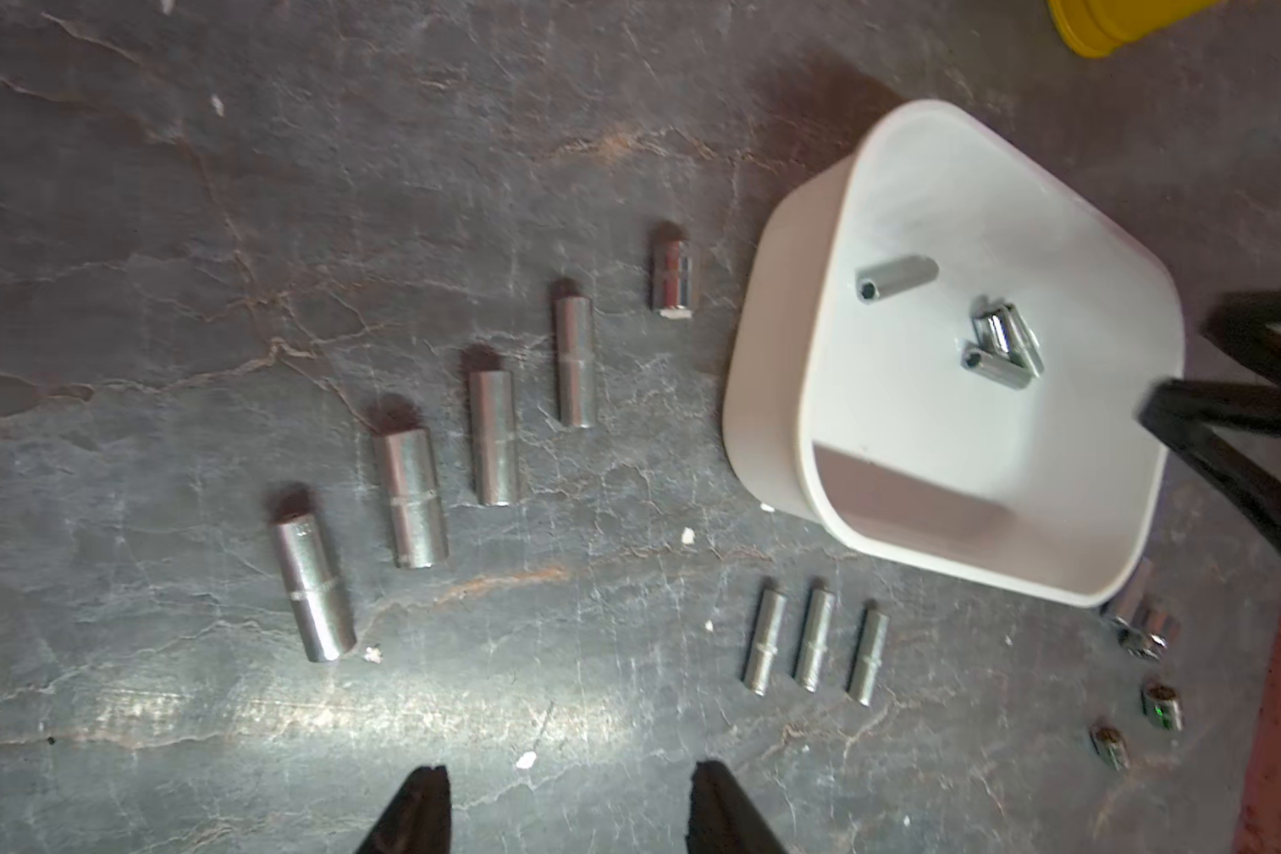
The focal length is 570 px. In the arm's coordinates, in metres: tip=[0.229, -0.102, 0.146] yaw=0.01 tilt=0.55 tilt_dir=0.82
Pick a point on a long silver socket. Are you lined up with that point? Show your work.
Long silver socket: at (317, 594)
Where the gripper would land: (428, 582)
Error right in the image ~ -0.040 m
Error up in the image ~ 0.004 m
Image right, in the arm's axes = (cos(yaw), sin(yaw)) = (cos(0.01), sin(0.01)) = (1.000, 0.010)
Image up, in the arm's axes = (-sin(yaw), cos(yaw)) = (-0.010, 1.000)
Move = error right * image right + error up * image up = -0.040 * (1.000, 0.010) + 0.004 * (-0.010, 1.000) = (-0.040, 0.004) m
New position = tip + move = (0.229, -0.102) + (-0.040, 0.004) = (0.189, -0.098) m
Length of the move = sqrt((-0.040)**2 + 0.004**2) = 0.040 m
Lined up (within 0.02 m)? 0.040 >= 0.02, so no
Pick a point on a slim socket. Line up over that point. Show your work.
Slim socket: at (492, 382)
Where the gripper would land: (428, 582)
Error right in the image ~ 0.022 m
Error up in the image ~ 0.072 m
Image right, in the arm's axes = (cos(yaw), sin(yaw)) = (cos(0.01), sin(0.01)) = (1.000, 0.010)
Image up, in the arm's axes = (-sin(yaw), cos(yaw)) = (-0.010, 1.000)
Move = error right * image right + error up * image up = 0.022 * (1.000, 0.010) + 0.072 * (-0.010, 1.000) = (0.021, 0.072) m
New position = tip + move = (0.229, -0.102) + (0.021, 0.072) = (0.250, -0.030) m
Length of the move = sqrt(0.021**2 + 0.072**2) = 0.075 m
Already lined up (within 0.02 m)? 0.075 >= 0.02, so no
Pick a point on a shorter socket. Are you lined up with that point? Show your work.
Shorter socket: at (769, 623)
Where the gripper would land: (428, 582)
Error right in the image ~ 0.160 m
Error up in the image ~ -0.034 m
Image right, in the arm's axes = (cos(yaw), sin(yaw)) = (cos(0.01), sin(0.01)) = (1.000, 0.010)
Image up, in the arm's axes = (-sin(yaw), cos(yaw)) = (-0.010, 1.000)
Move = error right * image right + error up * image up = 0.160 * (1.000, 0.010) + (-0.034) * (-0.010, 1.000) = (0.160, -0.032) m
New position = tip + move = (0.229, -0.102) + (0.160, -0.032) = (0.389, -0.134) m
Length of the move = sqrt(0.160**2 + (-0.032)**2) = 0.163 m
Lined up (within 0.02 m)? 0.163 >= 0.02, so no
